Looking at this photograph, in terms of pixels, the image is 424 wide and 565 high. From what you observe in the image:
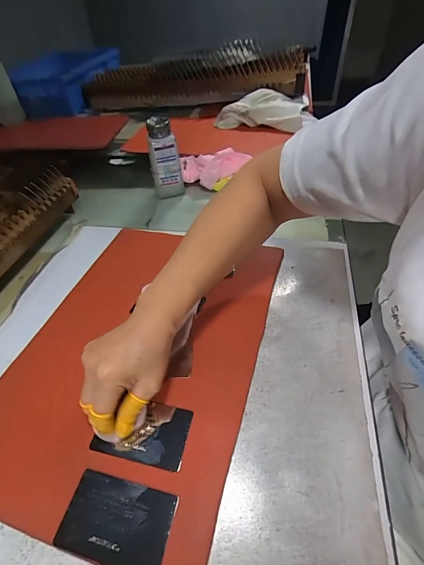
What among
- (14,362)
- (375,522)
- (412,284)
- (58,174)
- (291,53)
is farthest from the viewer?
(291,53)

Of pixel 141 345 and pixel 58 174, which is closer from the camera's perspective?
pixel 141 345

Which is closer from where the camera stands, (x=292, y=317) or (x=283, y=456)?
(x=283, y=456)

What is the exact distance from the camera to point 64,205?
1.780 feet

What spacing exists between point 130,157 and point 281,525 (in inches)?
27.95

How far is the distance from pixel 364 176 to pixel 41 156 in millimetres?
752

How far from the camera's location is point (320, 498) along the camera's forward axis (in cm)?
23.7

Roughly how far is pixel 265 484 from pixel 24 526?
0.196 meters

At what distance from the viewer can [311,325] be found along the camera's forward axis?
1.180ft

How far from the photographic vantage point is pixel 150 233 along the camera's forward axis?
50.5cm

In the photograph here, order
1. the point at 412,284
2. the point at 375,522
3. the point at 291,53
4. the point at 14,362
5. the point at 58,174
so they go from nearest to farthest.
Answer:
the point at 412,284
the point at 375,522
the point at 14,362
the point at 58,174
the point at 291,53

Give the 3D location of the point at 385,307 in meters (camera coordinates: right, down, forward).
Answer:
(0.124, 0.019, 0.225)

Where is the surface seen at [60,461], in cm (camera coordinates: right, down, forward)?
(-13.3, 15.7, 25.5)

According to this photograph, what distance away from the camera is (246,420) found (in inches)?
11.15

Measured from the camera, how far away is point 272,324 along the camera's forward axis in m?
0.363

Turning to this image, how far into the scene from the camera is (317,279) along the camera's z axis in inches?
16.25

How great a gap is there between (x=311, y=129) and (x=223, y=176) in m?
0.332

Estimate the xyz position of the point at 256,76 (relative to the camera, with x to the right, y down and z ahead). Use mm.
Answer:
(105, -494, 769)

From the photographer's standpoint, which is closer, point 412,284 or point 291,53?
point 412,284

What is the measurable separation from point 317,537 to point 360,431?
9.3 cm

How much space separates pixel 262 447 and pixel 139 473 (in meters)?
0.108

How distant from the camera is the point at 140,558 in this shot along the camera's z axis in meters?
0.207

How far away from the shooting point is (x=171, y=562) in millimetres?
205
